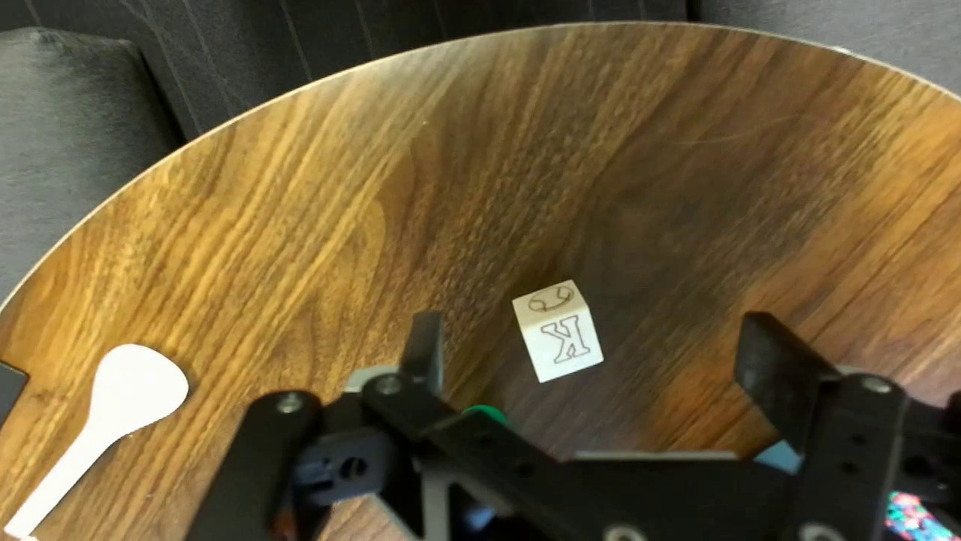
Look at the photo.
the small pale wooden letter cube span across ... 3 cm
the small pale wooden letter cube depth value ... 24 cm
